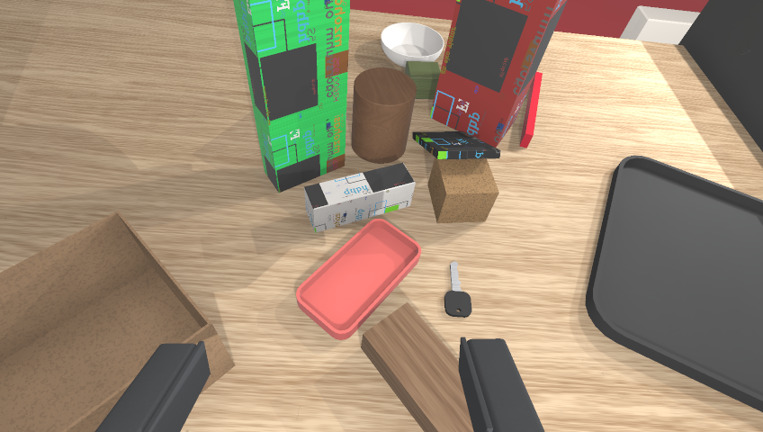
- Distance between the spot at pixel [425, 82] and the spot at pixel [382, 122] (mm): 139 millimeters
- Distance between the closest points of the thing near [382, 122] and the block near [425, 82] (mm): 64 millimeters
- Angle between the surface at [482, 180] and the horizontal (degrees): 0°
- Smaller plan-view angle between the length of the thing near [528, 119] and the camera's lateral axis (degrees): 72°
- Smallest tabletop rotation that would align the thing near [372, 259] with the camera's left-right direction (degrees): 51°
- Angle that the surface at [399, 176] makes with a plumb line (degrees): 90°
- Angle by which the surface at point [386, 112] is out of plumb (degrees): 0°
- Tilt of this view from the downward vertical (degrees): 38°
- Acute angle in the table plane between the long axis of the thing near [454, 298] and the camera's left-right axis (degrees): 88°
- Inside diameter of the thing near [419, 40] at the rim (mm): 86 millimeters
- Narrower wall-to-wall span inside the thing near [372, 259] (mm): 54 millimeters
